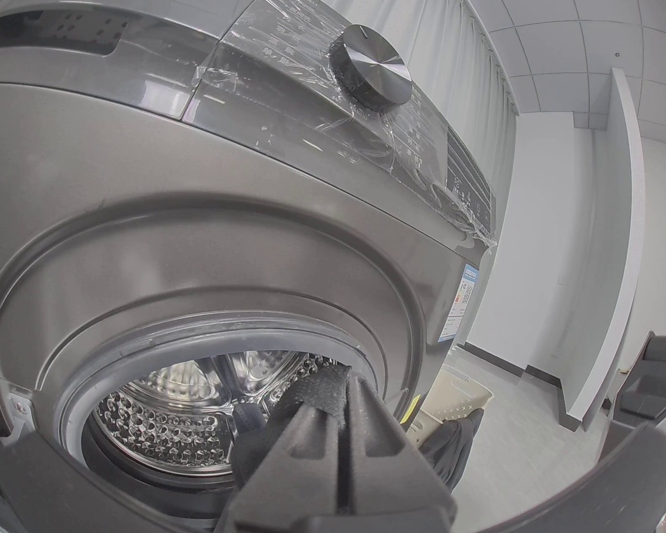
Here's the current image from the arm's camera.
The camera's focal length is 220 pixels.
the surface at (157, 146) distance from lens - 7 cm
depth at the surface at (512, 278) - 182 cm
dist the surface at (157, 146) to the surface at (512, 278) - 257 cm
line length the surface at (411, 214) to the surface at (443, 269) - 9 cm
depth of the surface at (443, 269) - 22 cm
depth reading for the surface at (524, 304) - 171 cm
